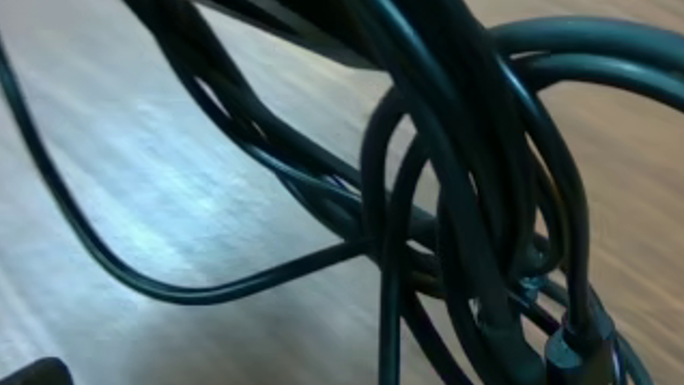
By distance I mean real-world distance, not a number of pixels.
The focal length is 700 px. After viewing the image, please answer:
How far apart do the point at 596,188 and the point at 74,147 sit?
18.8cm

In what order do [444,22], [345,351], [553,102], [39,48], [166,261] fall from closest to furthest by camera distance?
[444,22] < [345,351] < [166,261] < [553,102] < [39,48]

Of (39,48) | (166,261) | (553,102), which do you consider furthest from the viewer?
(39,48)

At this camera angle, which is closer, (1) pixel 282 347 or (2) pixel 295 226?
(1) pixel 282 347

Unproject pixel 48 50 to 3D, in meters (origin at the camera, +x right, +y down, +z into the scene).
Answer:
(-0.119, -0.058, 0.292)

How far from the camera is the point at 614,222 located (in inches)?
9.13

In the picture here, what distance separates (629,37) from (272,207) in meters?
0.174

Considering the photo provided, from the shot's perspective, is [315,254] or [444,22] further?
[315,254]

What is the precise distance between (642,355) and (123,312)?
0.157 m

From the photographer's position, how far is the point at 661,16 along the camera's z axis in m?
0.292

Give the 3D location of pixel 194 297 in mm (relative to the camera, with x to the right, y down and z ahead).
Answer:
(-45, 32, 223)

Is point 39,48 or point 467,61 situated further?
point 39,48

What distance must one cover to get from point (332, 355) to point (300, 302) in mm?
20

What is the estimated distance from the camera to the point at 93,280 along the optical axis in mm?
229

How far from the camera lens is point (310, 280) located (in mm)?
225

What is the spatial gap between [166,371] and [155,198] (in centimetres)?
6.2

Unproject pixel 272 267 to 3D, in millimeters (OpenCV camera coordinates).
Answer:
(-22, 24, 229)

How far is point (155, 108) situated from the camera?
0.888ft

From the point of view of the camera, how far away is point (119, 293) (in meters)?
0.226

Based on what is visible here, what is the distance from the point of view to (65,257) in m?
0.235

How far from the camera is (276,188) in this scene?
0.809 ft

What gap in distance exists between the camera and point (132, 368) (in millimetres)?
212
